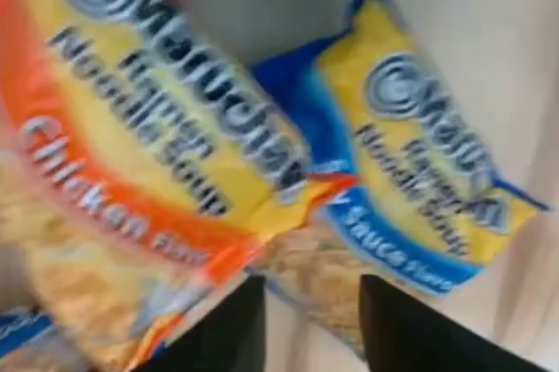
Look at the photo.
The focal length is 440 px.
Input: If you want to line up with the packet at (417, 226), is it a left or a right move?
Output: right
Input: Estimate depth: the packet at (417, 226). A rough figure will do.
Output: approx. 174 millimeters
